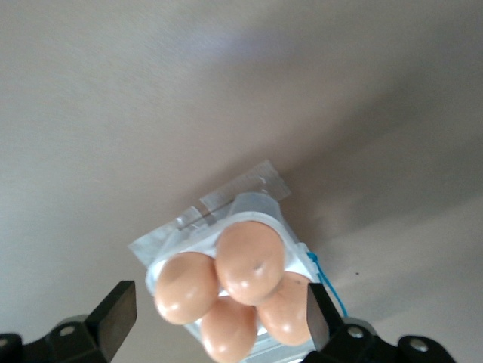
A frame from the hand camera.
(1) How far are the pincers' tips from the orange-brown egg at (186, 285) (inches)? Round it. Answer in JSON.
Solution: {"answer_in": 1}
